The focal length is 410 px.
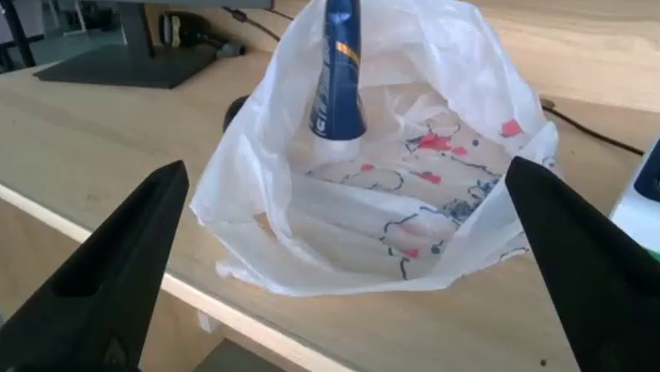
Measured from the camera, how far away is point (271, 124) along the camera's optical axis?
1.111 feet

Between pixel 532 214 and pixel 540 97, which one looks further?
pixel 540 97

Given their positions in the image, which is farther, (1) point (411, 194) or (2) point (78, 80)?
(2) point (78, 80)

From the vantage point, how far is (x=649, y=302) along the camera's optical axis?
2.95 inches

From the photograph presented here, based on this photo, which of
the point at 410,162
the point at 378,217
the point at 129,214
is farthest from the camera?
the point at 410,162

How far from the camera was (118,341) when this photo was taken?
0.076 m

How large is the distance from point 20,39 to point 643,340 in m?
1.213

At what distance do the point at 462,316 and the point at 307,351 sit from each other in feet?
0.313

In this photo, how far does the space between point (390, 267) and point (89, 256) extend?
0.210m

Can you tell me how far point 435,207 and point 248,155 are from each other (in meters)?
0.145

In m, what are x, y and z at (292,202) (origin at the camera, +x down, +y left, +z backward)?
(0.013, 0.029, -0.307)

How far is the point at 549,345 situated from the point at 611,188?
0.210 m

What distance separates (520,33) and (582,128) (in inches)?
6.11

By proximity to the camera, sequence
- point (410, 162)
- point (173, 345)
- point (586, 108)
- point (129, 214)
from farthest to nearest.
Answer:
point (173, 345) → point (586, 108) → point (410, 162) → point (129, 214)

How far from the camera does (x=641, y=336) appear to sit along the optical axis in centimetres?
7.4

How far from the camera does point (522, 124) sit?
0.379 meters

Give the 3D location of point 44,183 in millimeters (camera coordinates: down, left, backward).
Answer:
(-2, 265, -371)

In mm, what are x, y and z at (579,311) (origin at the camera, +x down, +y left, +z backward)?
(27, -54, -90)

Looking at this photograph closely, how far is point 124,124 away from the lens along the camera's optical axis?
1.563 ft

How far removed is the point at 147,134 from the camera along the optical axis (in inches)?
17.88

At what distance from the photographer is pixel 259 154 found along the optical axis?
30.5 cm

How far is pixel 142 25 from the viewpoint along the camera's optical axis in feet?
2.102
